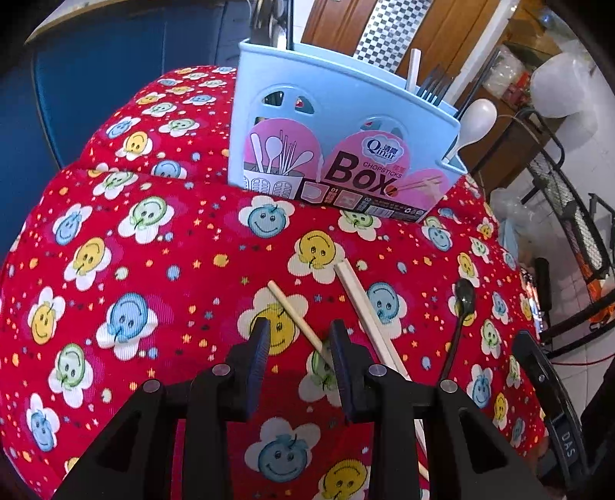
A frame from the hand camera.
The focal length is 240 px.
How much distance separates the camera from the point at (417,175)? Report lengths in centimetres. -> 15.6 cm
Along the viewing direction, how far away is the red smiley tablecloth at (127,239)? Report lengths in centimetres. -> 12.6 cm
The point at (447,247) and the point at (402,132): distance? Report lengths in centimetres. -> 12.7 cm
